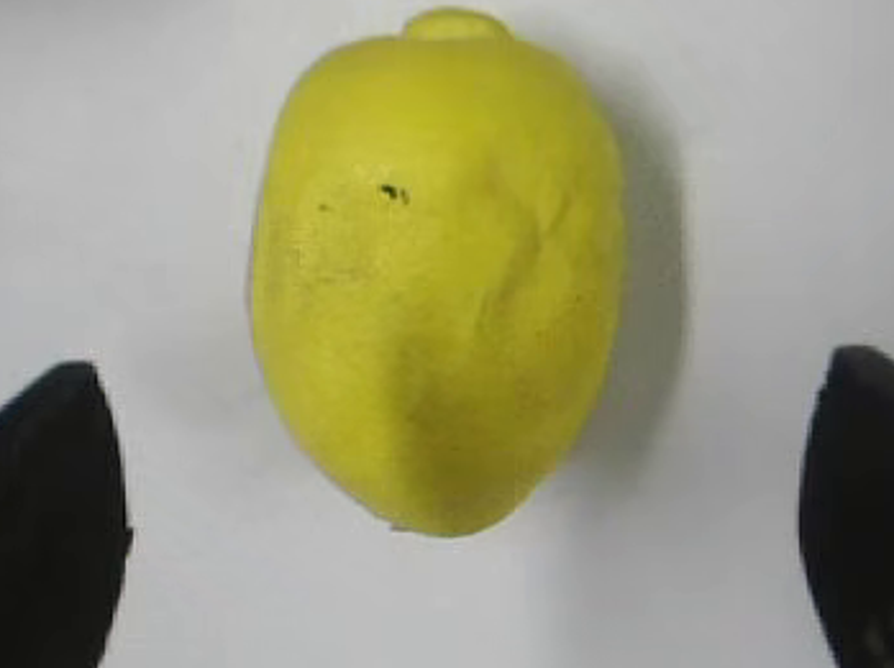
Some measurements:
| end effector tip to the lemon at pixel [439, 275] distance (mm) | 52 |
